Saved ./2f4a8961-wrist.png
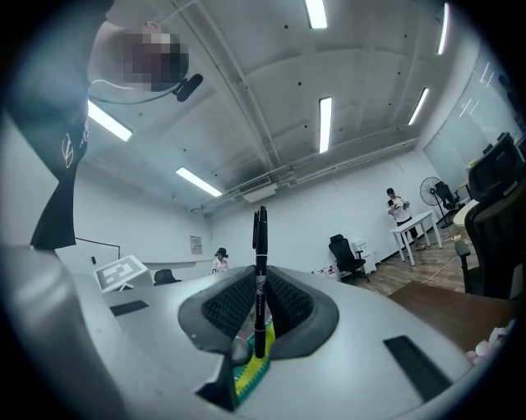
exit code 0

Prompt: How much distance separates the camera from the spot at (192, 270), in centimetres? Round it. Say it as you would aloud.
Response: Two hundred ninety-nine centimetres.

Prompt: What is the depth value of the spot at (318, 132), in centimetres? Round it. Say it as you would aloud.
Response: Two hundred ninety-three centimetres.

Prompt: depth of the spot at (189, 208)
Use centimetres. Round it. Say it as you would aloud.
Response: Three hundred seventy-two centimetres.

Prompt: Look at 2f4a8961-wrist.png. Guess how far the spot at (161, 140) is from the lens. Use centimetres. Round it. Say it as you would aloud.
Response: One hundred eighty-two centimetres.

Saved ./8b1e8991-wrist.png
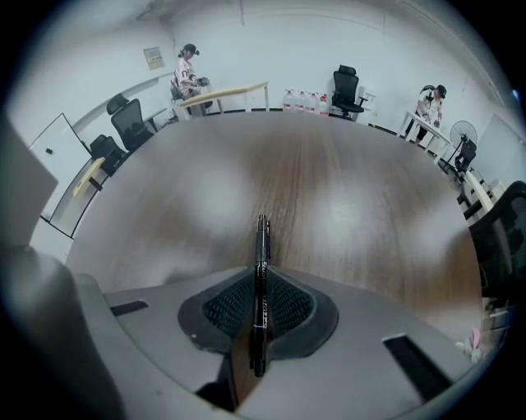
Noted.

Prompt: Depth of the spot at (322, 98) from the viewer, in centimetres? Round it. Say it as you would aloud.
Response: One hundred thirty-four centimetres.

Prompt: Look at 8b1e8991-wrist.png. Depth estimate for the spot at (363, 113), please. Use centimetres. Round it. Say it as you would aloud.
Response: One hundred seventy-four centimetres.

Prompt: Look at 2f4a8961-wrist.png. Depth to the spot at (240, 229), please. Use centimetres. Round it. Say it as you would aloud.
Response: Three hundred eighty-eight centimetres.

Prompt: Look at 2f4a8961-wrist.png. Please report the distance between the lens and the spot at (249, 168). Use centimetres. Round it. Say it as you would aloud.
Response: Three hundred thirty-six centimetres.

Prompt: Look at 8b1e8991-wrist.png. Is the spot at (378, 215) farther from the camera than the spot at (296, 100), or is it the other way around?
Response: The spot at (296, 100).

